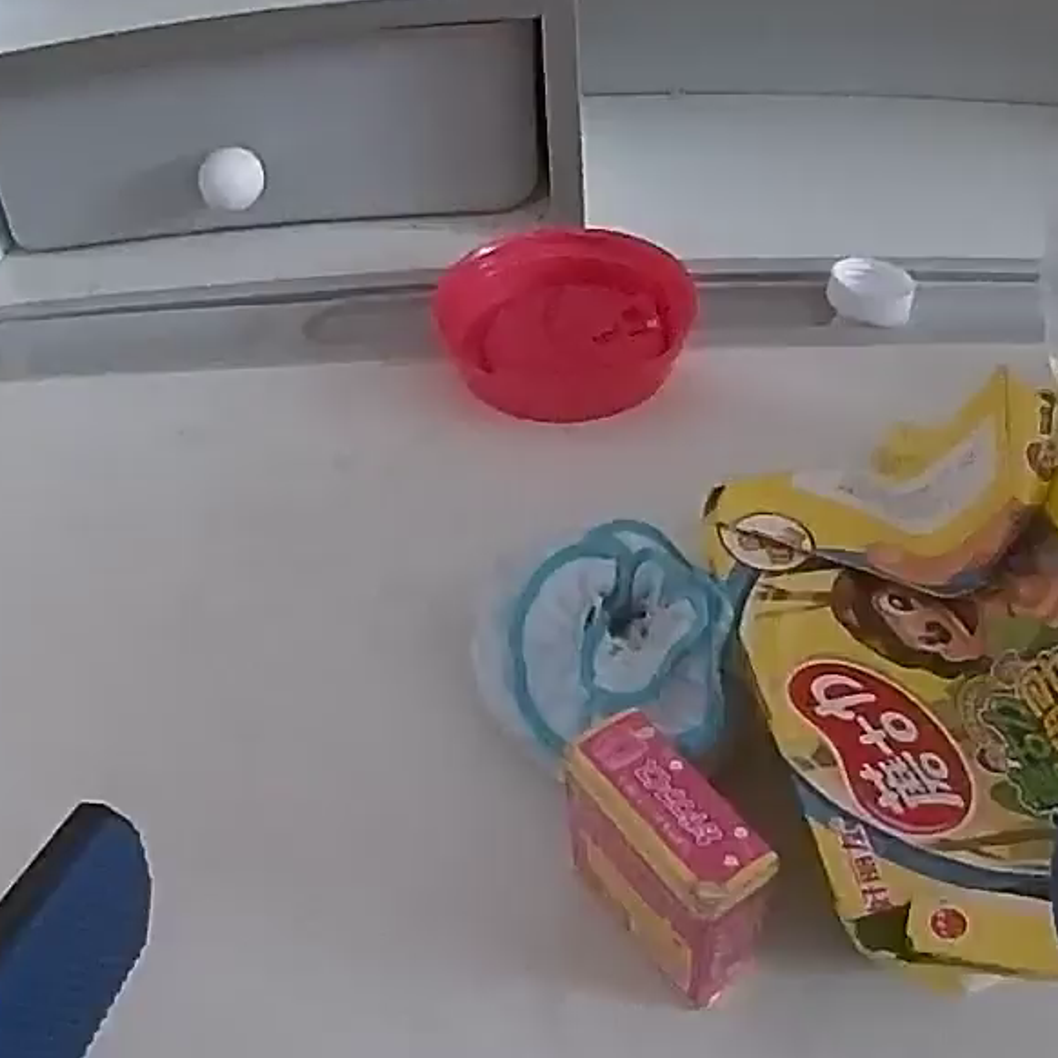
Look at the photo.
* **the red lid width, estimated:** 8 centimeters
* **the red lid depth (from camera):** 37 centimeters
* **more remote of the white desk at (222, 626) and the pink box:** the white desk
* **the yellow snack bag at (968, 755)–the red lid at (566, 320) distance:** 22 centimeters
